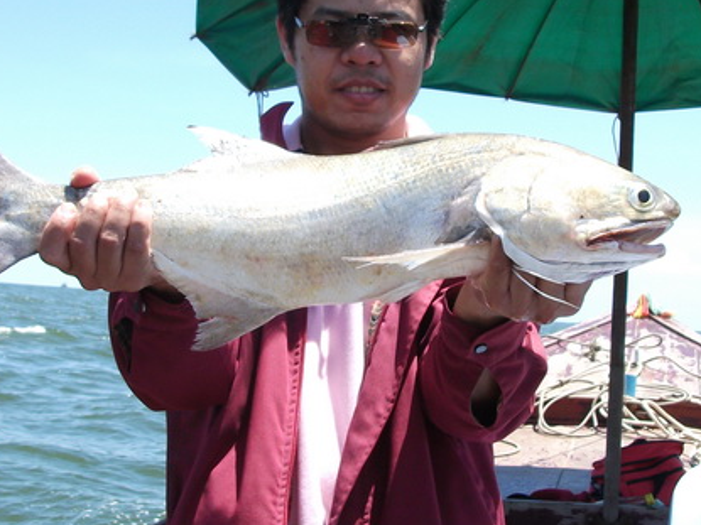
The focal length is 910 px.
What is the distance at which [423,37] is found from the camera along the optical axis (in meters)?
2.52

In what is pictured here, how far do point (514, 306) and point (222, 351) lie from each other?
73cm

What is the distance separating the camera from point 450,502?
7.46 feet

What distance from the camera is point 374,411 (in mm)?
2179

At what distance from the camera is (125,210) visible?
2365 mm

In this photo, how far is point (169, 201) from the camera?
2450 mm

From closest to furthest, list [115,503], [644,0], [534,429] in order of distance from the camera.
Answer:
[644,0], [534,429], [115,503]

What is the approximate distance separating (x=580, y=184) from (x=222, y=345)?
0.97 metres

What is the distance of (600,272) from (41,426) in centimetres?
1696

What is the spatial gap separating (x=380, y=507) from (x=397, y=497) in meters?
0.05

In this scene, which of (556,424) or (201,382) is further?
(556,424)

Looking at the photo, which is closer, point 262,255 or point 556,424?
point 262,255

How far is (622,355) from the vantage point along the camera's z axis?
182 inches

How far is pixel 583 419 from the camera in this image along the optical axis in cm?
791

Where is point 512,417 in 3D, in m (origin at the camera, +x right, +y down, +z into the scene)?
(0.40, 0.38, 2.25)

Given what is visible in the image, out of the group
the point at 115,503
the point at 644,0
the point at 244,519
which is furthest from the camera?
the point at 115,503

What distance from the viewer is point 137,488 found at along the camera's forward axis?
1319 centimetres

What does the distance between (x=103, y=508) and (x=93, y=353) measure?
2463cm

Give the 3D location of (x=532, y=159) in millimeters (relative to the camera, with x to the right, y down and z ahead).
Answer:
(467, -264, 2322)

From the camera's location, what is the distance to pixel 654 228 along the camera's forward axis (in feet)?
7.30

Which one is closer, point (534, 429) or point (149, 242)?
point (149, 242)

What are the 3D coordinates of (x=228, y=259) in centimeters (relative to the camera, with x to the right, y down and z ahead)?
(-32, -1, 240)

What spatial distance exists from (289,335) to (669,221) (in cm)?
99
